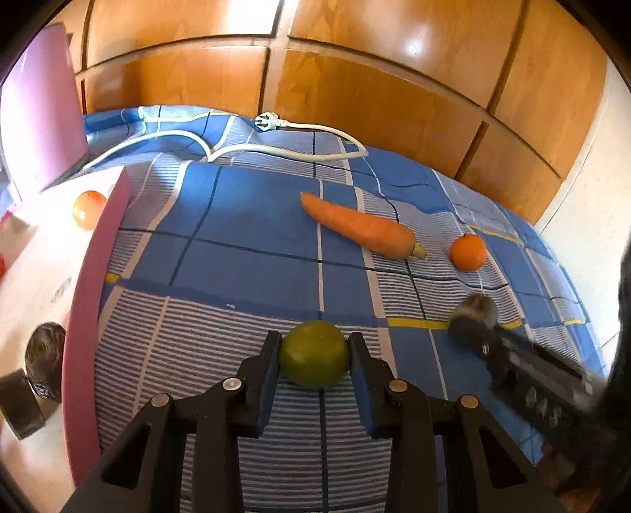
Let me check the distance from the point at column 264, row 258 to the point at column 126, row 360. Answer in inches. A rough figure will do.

Approximately 4 inches.

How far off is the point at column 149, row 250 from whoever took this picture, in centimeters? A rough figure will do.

Approximately 14 centimeters.

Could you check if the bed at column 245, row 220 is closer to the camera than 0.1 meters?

No.

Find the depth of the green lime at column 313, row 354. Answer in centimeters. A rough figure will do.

Approximately 10 centimeters.

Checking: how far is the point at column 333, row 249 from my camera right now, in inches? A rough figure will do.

Approximately 7 inches.

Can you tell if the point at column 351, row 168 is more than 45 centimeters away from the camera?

No.

